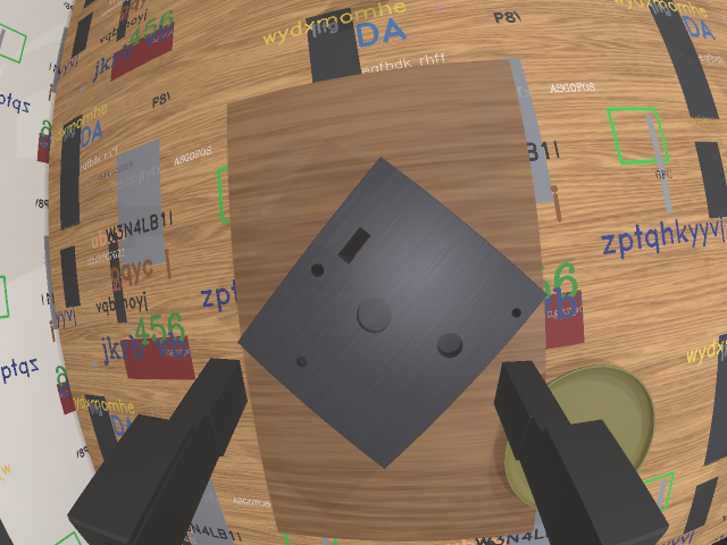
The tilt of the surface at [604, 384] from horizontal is 0°.
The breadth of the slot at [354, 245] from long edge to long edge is 0.01 m.
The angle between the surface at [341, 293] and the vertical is 90°.
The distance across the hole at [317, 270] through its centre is 0.01 m.
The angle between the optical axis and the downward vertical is 10°.
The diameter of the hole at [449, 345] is 0.02 m.
